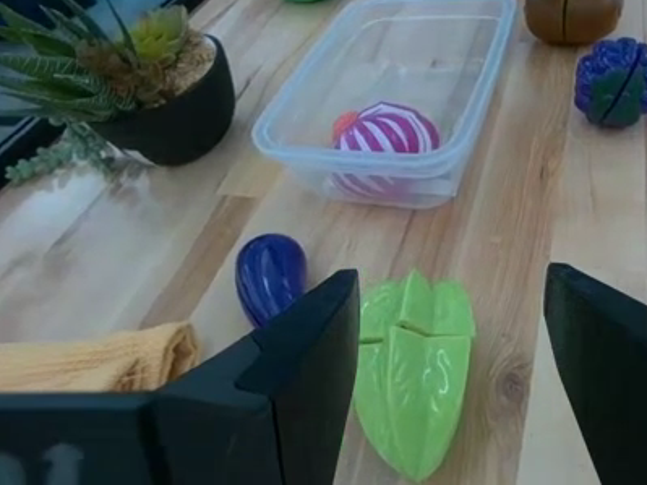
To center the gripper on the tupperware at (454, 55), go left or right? The tupperware at (454, 55)? right.
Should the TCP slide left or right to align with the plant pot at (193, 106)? Left for the plant pot at (193, 106).
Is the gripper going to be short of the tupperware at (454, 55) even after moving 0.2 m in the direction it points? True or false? true
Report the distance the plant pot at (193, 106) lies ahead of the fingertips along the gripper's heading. 24.0 cm or so.
